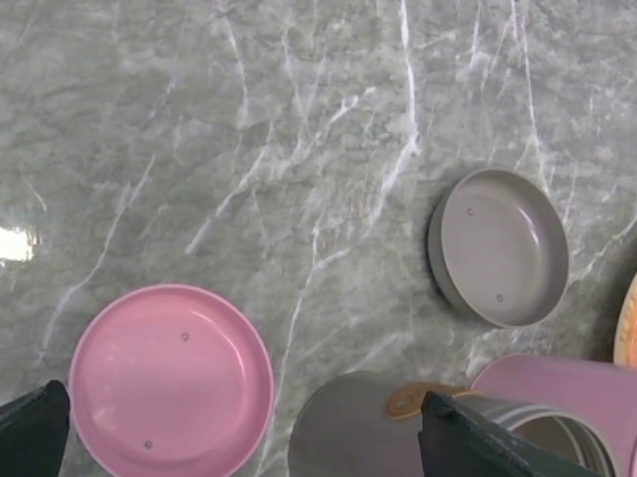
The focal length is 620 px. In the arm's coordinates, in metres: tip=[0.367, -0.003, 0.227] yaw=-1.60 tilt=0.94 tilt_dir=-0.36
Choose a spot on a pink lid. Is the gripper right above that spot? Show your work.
Pink lid: at (170, 366)
Going straight down, the gripper lands at: (104, 358)
Gap right in the picture ≈ 0.037 m
Gap up in the picture ≈ -0.005 m
Picture right, in the arm's axes = (cos(yaw), sin(yaw)) = (cos(-1.60), sin(-1.60)) = (-0.029, -1.000)
Picture up, in the arm's axes = (-sin(yaw), cos(yaw)) = (1.000, -0.029)
Move = gap right * picture right + gap up * picture up = 0.037 * (-0.029, -1.000) + (-0.005) * (1.000, -0.029) = (-0.006, -0.037) m
Target = tip + move = (0.367, -0.003) + (-0.006, -0.037) = (0.361, -0.040) m
Length of the move = sqrt((-0.006)^2 + (-0.037)^2) = 0.037 m
Lined up (within 0.02 m)? 0.037 >= 0.02, so no
